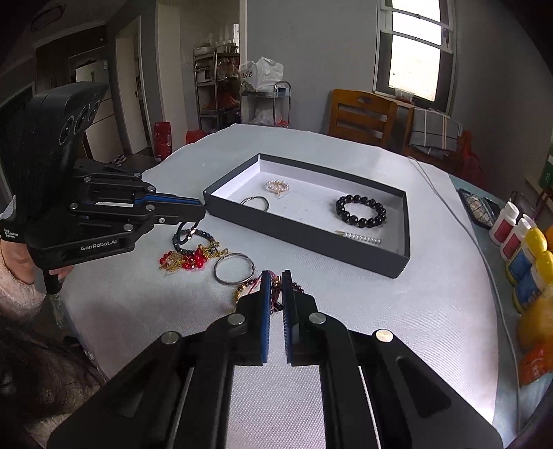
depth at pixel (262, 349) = 6.8 cm
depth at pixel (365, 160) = 51.2 cm
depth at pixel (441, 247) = 27.4 cm
